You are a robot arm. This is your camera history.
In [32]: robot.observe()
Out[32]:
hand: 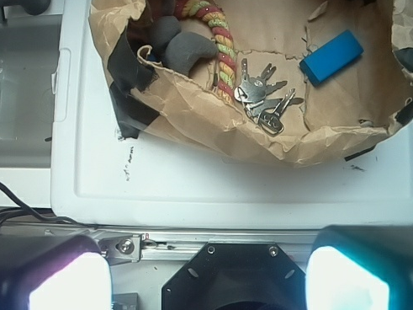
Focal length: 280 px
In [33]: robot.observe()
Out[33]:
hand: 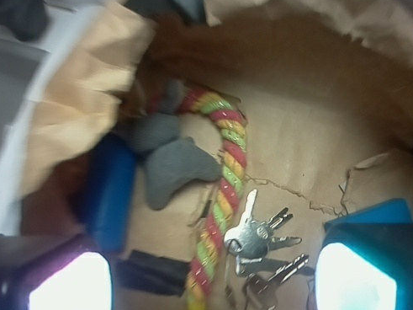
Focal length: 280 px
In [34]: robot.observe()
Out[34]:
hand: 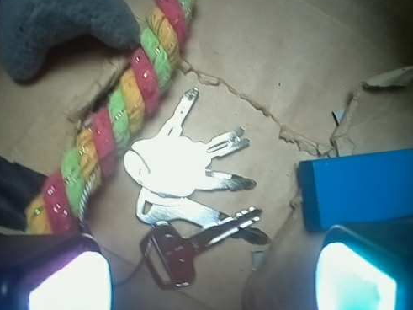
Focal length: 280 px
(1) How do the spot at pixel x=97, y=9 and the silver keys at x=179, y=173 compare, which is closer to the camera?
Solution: Comparing how far the spot at pixel x=97, y=9 and the silver keys at x=179, y=173 are from the camera, the nearer is the spot at pixel x=97, y=9.
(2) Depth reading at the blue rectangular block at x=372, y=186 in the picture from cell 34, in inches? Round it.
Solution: The camera is separated from the blue rectangular block at x=372, y=186 in the picture from cell 34 by 5 inches.
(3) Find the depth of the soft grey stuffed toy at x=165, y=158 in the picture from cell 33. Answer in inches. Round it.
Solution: The camera depth at the soft grey stuffed toy at x=165, y=158 in the picture from cell 33 is 7 inches.
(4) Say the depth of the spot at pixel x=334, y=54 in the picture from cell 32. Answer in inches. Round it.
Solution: The depth of the spot at pixel x=334, y=54 in the picture from cell 32 is 11 inches.
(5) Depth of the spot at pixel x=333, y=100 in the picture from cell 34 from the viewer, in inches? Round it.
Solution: The spot at pixel x=333, y=100 in the picture from cell 34 is at a depth of 5 inches.
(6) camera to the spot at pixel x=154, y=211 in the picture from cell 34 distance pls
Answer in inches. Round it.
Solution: The distance between the lens and the spot at pixel x=154, y=211 in the picture from cell 34 is 5 inches.
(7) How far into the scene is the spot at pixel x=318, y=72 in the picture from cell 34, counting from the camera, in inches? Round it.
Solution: The picture puts the spot at pixel x=318, y=72 in the picture from cell 34 at a depth of 5 inches.
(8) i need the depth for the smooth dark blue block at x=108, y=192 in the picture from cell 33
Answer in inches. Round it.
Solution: The camera depth at the smooth dark blue block at x=108, y=192 in the picture from cell 33 is 7 inches.
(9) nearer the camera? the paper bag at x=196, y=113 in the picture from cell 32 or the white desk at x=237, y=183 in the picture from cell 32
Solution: Of the paper bag at x=196, y=113 in the picture from cell 32 and the white desk at x=237, y=183 in the picture from cell 32, the one in front from the camera's view is the paper bag.
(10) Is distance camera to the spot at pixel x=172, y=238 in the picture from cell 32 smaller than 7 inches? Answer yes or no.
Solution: no
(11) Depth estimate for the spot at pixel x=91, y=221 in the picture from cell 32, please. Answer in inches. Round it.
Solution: The range from the camera to the spot at pixel x=91, y=221 in the picture from cell 32 is 11 inches.
